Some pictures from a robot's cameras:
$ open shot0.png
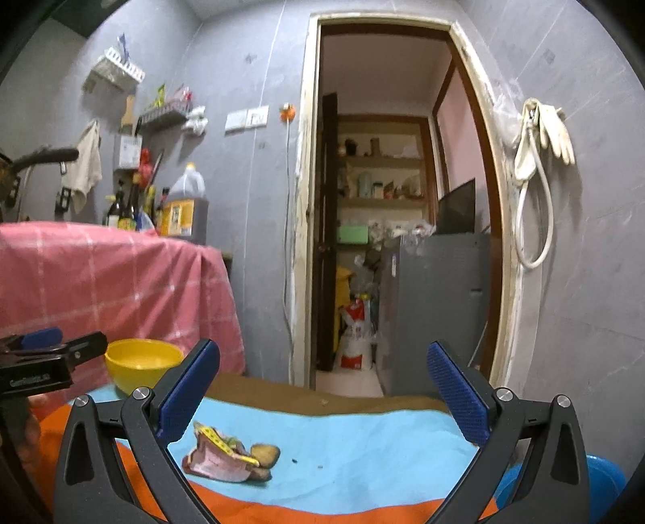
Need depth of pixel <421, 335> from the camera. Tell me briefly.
About 41.6 in from the camera.
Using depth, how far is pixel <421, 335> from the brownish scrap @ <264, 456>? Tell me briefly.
Best guess: 39.8 in.
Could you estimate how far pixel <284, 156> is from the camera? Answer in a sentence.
That's 29.9 in.
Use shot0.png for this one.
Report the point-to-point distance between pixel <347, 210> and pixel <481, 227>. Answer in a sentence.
They're about 46.4 in apart.
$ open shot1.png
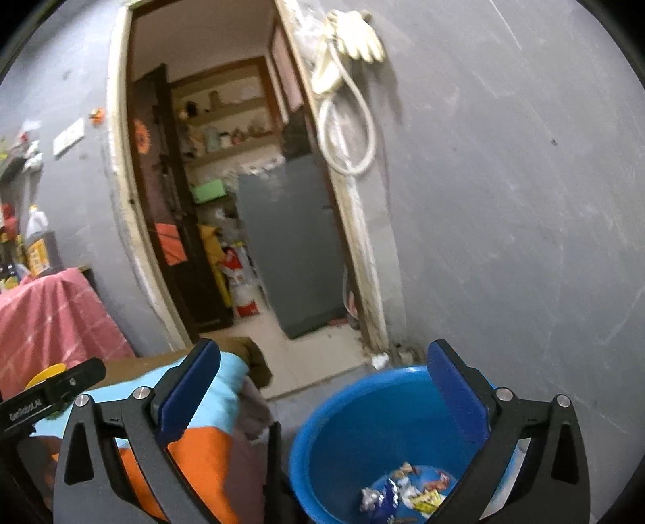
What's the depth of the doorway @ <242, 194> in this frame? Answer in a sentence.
The depth is 40.1 in.
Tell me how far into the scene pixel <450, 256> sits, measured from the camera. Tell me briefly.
Looks like 22.2 in.
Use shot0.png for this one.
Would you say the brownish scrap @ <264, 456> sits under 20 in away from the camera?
yep
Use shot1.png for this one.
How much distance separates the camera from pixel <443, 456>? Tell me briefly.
Somewhere near 12.7 in.
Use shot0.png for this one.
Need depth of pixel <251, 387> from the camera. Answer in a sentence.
The camera is 13.8 in from pixel <251, 387>.
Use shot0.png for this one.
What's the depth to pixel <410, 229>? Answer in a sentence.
I'd estimate 77.4 in.
